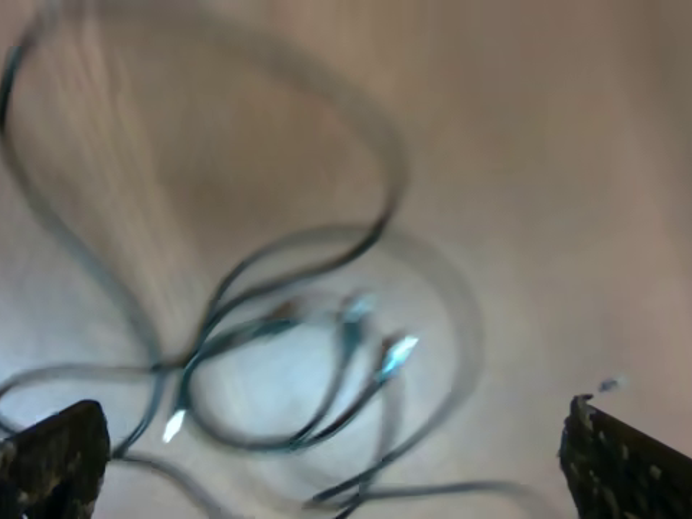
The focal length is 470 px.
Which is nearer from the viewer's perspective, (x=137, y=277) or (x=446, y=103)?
(x=137, y=277)

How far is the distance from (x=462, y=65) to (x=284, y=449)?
30.8 centimetres

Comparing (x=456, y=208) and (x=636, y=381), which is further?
(x=636, y=381)

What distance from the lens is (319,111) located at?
0.326m

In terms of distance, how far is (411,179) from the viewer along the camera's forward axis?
13.47 inches

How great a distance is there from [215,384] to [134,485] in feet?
0.285

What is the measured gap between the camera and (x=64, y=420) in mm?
80

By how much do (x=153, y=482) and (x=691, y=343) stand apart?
0.439 m

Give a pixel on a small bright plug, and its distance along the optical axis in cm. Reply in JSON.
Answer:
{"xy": [397, 353], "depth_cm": 34.5}

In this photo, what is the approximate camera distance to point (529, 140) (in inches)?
14.19

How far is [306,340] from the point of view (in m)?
0.331

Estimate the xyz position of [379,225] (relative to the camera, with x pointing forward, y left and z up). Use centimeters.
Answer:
(33.9, -2.4, 2.4)

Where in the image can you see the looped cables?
(306, 240)

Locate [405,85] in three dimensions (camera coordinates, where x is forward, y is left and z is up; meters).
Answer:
(0.339, -0.043, 0.125)

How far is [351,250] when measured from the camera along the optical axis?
0.335 metres

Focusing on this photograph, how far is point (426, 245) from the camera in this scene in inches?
13.63

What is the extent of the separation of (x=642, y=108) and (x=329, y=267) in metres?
0.282

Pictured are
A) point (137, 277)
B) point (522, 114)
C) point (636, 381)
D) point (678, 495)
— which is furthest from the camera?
point (636, 381)

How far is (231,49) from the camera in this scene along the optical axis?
313mm
